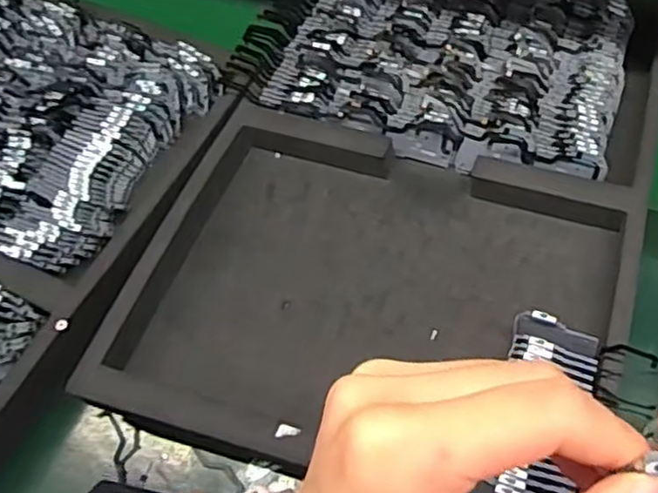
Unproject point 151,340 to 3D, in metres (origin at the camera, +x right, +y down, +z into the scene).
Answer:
(-0.107, 0.058, 0.435)

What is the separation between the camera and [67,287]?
445 millimetres

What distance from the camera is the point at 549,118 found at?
44.1 cm

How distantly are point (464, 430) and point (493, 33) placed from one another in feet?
1.408

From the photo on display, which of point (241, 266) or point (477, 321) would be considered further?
point (241, 266)

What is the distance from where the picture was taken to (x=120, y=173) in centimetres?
49.3

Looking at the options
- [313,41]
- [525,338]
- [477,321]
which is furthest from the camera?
[313,41]

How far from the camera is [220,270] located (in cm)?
45.4

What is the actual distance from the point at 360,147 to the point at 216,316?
0.486 feet

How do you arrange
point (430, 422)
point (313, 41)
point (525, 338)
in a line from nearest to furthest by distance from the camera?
point (430, 422), point (525, 338), point (313, 41)

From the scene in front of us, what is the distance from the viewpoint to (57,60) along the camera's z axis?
1.768 ft

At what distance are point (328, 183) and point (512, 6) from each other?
0.214m

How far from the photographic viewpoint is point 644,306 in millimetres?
404

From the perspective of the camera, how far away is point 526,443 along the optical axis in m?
0.134

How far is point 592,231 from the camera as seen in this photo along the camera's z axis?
0.411m

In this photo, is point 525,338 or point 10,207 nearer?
point 525,338

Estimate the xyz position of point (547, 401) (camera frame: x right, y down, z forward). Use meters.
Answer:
(0.048, 0.034, 0.136)

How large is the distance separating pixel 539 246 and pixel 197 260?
0.752 feet

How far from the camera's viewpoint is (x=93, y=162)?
0.481 meters

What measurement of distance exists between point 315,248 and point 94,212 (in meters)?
0.150

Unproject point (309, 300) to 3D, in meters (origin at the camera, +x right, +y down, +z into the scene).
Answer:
(-0.010, 0.035, 0.432)

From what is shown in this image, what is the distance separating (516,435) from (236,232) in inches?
13.88
